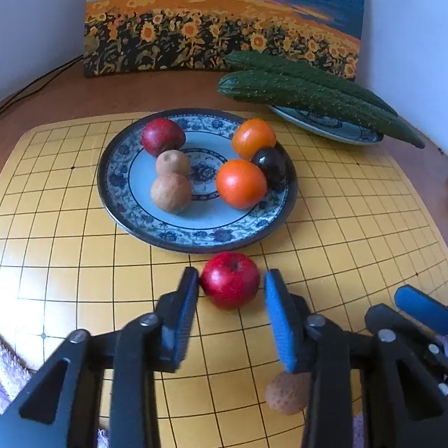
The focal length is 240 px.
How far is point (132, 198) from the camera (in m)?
0.15
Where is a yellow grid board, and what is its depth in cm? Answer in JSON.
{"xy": [54, 267], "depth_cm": 11.8}
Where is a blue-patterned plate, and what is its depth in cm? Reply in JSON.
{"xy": [210, 225], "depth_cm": 15.1}
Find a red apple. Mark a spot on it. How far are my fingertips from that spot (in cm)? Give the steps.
Where the fingertips would meet: at (228, 274), depth ≈ 13.1 cm
Red apple: at (230, 278), depth ≈ 10.9 cm
Forward = object depth − fingertip depth = 10.9 − 13.1 = -2.2 cm
Right of the fingertips ≈ 0.1 cm
Down from the fingertips ≈ -0.4 cm
Total distance = √(forward² + right² + down²) = √((-2.2)² + 0.1² + (-0.4)²) = 2.2 cm
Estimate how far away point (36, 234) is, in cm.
12.7
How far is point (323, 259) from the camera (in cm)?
15.5
